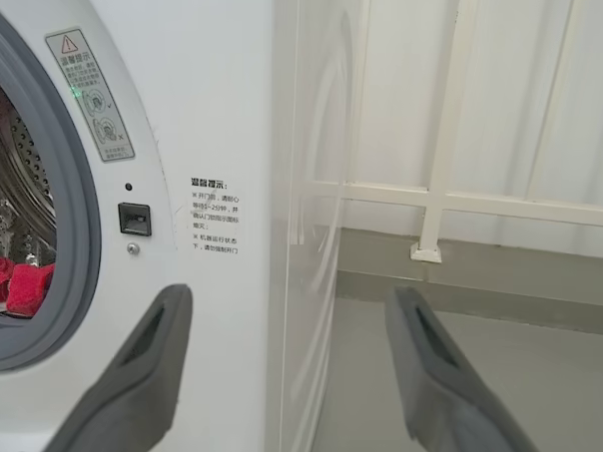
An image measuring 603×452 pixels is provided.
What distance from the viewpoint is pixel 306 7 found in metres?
0.29

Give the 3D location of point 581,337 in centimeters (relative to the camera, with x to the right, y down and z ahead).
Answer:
(56.3, 22.6, 101.2)

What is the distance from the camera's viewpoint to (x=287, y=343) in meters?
0.38

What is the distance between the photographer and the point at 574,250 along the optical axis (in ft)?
4.10

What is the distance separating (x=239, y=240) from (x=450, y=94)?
2.779 feet

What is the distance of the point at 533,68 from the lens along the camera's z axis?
3.506 feet

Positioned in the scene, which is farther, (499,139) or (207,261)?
(499,139)

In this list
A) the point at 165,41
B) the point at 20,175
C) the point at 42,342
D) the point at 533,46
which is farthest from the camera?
the point at 533,46

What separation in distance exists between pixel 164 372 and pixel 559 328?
3.727ft

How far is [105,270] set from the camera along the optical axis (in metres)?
0.34

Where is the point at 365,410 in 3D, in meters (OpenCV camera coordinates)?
(0.102, 0.296, 0.791)

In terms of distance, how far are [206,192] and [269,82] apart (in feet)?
0.24

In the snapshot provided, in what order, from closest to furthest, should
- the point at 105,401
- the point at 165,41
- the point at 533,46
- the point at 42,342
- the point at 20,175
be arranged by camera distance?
the point at 105,401, the point at 165,41, the point at 42,342, the point at 20,175, the point at 533,46

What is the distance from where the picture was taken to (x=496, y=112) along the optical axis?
111.2 cm

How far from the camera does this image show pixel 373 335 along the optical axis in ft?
3.18

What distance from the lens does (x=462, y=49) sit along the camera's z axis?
0.98 m

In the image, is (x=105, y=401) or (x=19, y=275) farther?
(x=19, y=275)

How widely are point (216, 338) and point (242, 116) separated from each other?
0.482ft

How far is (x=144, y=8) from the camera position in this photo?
0.816 ft

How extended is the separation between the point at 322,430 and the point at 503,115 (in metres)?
0.79

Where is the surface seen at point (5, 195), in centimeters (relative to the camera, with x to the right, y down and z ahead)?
(-44.2, -4.6, 70.0)

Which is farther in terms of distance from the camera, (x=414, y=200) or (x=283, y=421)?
(x=414, y=200)

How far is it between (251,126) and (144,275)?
140 mm
